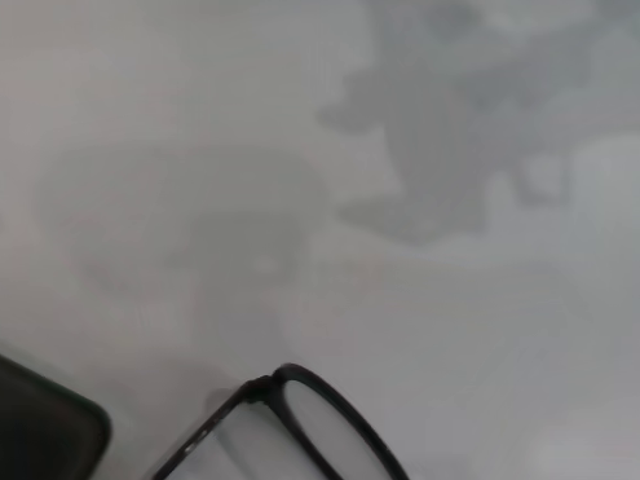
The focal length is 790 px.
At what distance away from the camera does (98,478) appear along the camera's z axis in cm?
21.6

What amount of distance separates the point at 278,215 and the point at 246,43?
8.2cm

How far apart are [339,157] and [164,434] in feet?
0.428

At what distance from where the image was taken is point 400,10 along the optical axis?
0.366 m

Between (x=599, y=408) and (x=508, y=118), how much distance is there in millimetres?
133

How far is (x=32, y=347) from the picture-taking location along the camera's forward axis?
226 millimetres

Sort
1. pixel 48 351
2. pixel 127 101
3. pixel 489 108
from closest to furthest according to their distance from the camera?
pixel 48 351 → pixel 127 101 → pixel 489 108

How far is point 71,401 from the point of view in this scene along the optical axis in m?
0.207

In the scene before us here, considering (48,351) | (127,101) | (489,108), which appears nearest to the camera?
(48,351)

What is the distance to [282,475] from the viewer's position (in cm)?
23.5

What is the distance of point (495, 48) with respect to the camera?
1.240 ft

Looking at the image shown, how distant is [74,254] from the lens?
0.246 metres

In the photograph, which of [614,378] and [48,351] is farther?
[614,378]

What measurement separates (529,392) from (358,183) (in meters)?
0.099

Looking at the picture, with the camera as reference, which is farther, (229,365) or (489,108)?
(489,108)

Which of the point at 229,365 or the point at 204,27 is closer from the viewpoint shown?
the point at 229,365

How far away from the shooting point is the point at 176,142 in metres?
0.283

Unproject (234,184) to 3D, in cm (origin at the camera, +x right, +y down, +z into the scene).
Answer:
(-3.1, -2.0, 28.3)

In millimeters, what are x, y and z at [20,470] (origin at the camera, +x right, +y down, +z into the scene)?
(-74, 57, 193)

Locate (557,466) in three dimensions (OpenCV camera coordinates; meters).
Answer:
(0.081, 0.077, 0.273)

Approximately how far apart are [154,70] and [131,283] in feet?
0.300

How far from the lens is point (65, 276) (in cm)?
24.2
